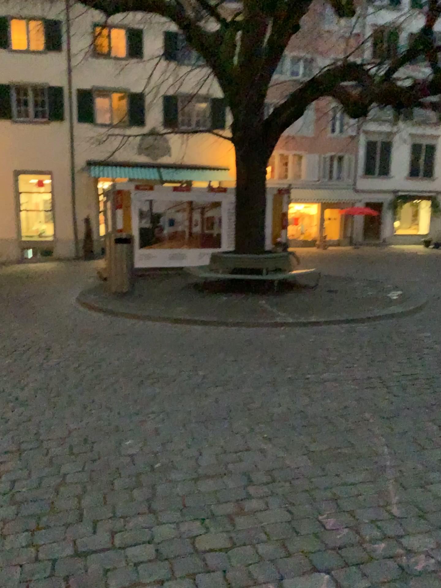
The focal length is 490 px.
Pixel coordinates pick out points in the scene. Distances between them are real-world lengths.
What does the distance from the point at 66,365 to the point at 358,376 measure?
2825 millimetres

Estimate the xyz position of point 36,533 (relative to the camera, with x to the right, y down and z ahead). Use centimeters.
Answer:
(-84, 113, 225)

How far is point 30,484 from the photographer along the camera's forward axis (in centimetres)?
267

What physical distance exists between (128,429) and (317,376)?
6.48 feet

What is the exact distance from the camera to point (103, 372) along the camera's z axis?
467 centimetres

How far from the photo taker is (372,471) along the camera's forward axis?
283cm

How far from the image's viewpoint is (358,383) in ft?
14.4

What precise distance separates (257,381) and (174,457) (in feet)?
5.33

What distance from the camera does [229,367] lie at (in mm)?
4898

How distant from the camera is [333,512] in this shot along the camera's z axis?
242cm

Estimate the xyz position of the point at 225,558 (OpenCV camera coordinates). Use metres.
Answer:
(0.02, 1.16, 2.09)

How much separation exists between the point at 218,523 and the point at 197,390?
192cm

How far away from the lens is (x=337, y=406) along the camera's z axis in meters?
3.83

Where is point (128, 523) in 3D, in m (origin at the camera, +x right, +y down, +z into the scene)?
(-0.43, 1.12, 2.32)

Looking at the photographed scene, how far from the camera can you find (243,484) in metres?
2.67

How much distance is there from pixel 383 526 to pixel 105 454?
1638mm

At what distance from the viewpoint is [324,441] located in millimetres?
3221
